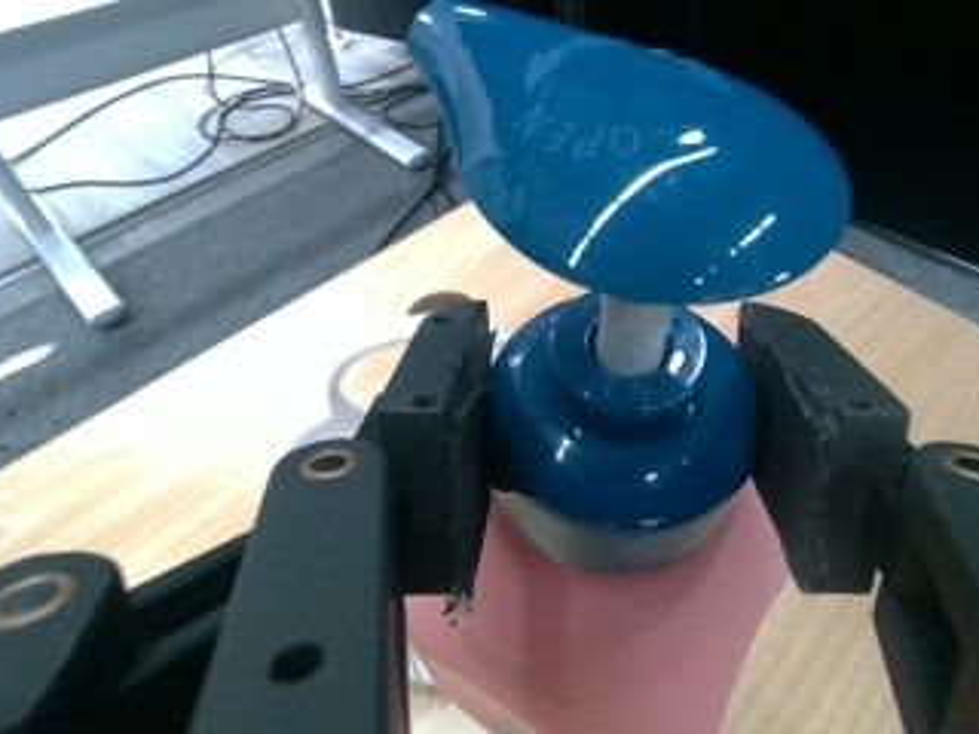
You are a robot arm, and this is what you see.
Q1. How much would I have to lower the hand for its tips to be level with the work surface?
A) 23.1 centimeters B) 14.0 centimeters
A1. A)

